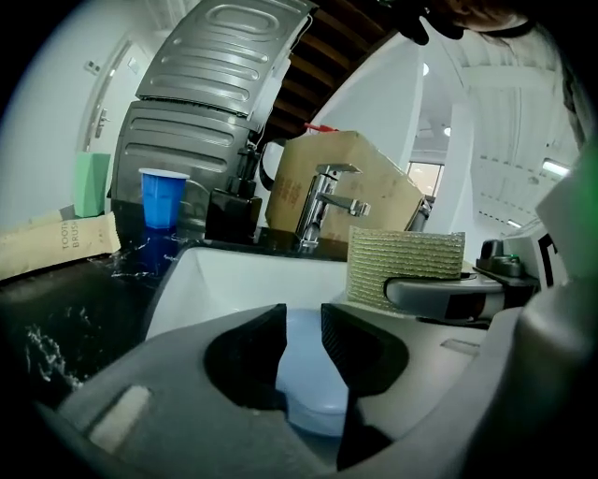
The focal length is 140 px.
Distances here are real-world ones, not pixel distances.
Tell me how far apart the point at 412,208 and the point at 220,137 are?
0.82m

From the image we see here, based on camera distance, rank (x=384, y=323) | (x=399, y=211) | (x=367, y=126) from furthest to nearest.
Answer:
(x=367, y=126) > (x=399, y=211) > (x=384, y=323)

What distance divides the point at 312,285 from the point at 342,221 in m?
0.22

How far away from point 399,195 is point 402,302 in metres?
0.49

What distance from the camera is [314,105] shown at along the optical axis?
1385mm

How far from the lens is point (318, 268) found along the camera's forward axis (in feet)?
0.94

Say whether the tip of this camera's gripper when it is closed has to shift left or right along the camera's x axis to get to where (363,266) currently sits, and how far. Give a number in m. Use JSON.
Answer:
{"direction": "right", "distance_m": 0.058}

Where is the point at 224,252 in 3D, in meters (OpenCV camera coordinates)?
(-0.116, 0.025, 0.197)

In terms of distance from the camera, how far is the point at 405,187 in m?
0.45

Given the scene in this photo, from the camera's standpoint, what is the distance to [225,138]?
0.40 m

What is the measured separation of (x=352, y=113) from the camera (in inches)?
42.48

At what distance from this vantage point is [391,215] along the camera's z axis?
0.49 metres

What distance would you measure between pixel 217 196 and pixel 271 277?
0.16 metres

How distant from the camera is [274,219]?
645 mm

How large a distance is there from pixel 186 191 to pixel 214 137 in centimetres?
21.0

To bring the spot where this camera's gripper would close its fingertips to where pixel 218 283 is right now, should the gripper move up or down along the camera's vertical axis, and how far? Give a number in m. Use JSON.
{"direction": "down", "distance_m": 0.023}

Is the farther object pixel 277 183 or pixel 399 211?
pixel 277 183

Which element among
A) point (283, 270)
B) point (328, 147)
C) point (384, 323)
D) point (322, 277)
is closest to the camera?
point (384, 323)

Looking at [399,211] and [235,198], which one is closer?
[235,198]

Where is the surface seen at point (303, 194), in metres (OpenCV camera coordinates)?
(0.005, -0.136, 0.449)

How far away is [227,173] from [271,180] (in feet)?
2.23

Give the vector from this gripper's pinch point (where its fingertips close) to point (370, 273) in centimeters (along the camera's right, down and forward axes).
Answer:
(6.4, -1.4, 2.6)

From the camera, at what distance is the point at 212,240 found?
7.15 inches

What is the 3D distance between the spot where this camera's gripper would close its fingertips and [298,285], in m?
0.17

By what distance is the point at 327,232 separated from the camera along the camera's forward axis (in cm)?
41.1

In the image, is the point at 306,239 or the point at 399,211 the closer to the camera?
the point at 306,239

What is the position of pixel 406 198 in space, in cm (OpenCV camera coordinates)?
(42.5, -14.9, 48.4)
